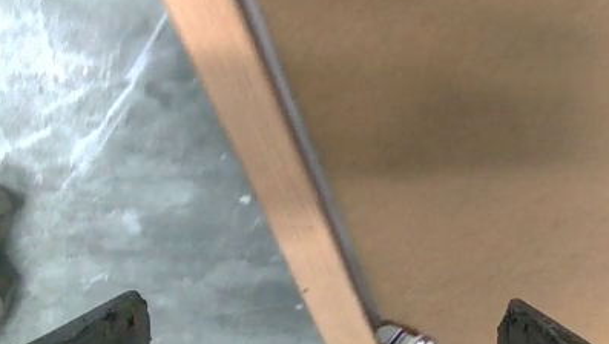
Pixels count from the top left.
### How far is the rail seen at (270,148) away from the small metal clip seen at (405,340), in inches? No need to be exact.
3 in.

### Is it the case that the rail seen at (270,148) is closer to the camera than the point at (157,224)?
Yes.

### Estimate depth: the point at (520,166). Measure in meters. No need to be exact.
0.19 m.

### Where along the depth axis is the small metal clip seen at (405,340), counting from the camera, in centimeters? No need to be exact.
22 cm.

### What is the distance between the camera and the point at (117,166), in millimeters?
192 mm.

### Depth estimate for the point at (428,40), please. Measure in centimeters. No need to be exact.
17 cm.

